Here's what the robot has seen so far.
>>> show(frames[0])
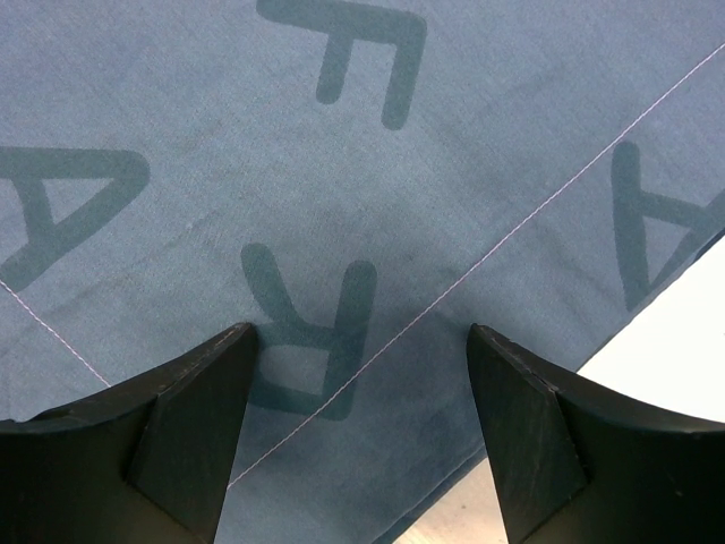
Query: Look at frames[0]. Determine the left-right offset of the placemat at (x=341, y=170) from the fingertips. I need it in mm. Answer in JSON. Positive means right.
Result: {"right_mm": -6}
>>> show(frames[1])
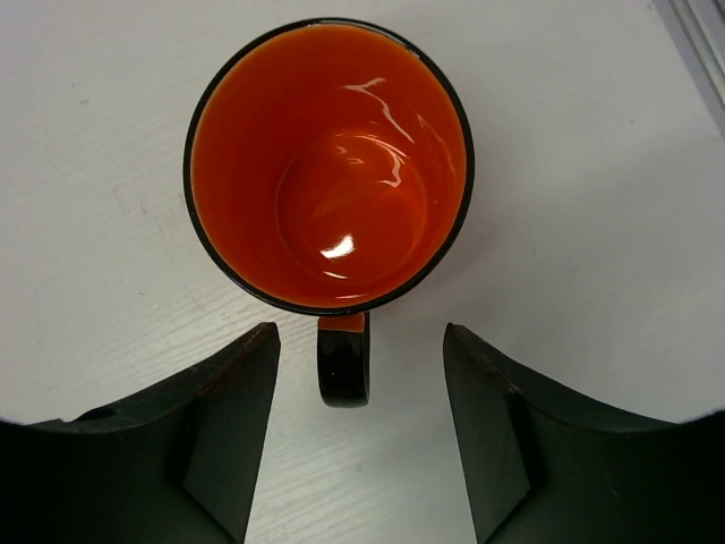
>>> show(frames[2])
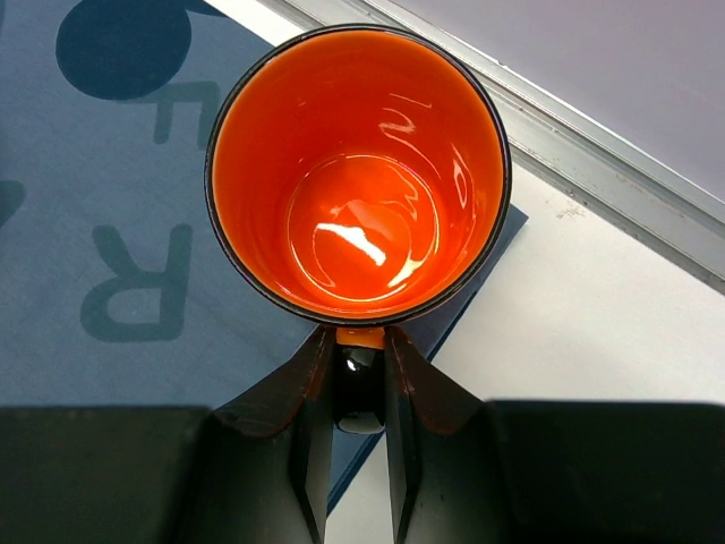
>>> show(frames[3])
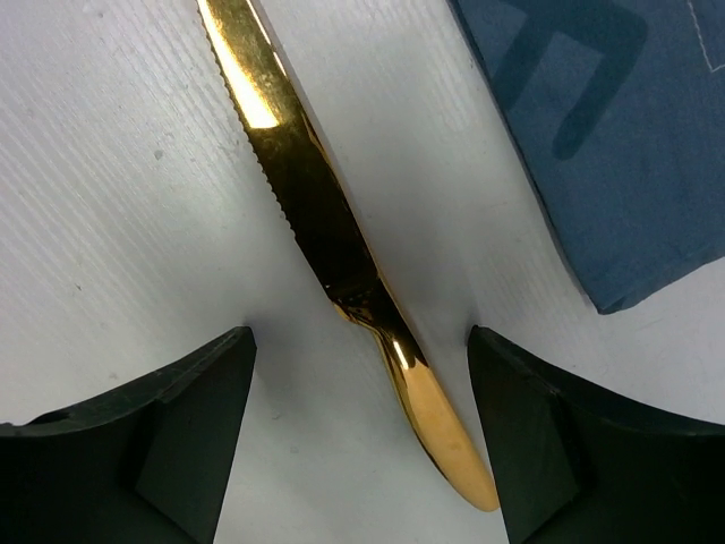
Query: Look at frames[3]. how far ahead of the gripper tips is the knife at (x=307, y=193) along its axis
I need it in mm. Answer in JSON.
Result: {"value_mm": 17}
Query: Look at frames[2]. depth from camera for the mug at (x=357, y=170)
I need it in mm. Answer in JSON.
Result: {"value_mm": 165}
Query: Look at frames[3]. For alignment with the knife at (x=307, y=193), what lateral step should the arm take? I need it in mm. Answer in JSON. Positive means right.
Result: {"right_mm": -15}
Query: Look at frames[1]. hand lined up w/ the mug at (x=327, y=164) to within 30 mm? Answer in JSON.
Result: {"value": true}
